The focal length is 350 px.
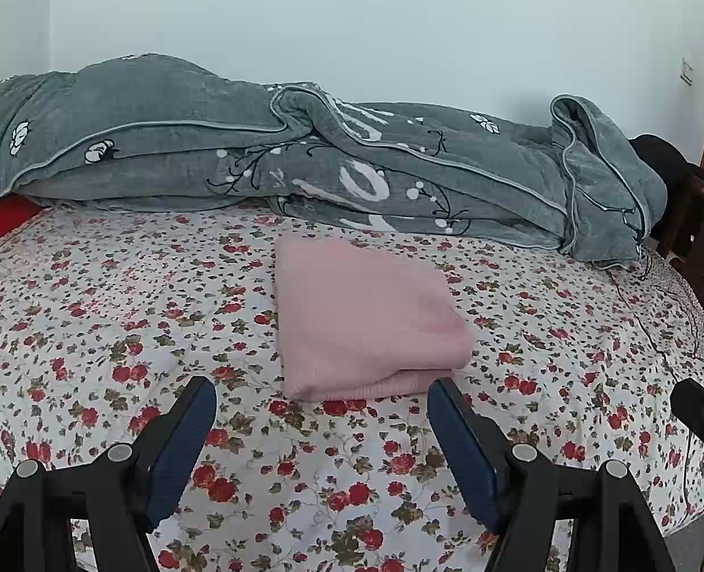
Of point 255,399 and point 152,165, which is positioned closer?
point 255,399

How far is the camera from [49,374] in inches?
10.59

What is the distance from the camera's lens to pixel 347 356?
31.6 cm

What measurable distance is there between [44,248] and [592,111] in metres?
1.220

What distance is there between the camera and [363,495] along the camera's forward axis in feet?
0.817

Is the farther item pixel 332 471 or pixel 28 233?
pixel 28 233

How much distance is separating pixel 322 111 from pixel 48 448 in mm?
663

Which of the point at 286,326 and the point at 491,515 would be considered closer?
the point at 491,515

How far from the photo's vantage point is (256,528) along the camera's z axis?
0.218 meters

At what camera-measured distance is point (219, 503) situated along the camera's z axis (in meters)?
0.226

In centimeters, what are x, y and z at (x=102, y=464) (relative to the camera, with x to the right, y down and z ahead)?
(-6.3, 4.6, 6.4)

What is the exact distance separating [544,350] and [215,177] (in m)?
0.601

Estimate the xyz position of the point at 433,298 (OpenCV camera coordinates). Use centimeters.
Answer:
(9.5, 1.4, 39.9)

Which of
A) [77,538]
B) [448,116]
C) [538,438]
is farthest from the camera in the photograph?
[448,116]

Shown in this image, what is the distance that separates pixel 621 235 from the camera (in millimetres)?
584

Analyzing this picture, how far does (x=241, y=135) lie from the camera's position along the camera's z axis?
0.577 m

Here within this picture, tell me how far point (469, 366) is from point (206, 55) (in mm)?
935

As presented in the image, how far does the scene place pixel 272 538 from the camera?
0.215m

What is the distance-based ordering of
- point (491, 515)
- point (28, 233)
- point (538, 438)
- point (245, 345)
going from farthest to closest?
1. point (28, 233)
2. point (245, 345)
3. point (538, 438)
4. point (491, 515)

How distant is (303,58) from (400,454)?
88.9cm

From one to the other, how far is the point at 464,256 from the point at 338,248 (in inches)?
9.97

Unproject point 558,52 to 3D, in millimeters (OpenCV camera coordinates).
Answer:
(635, -690, 736)

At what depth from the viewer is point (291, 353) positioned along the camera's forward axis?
326 millimetres
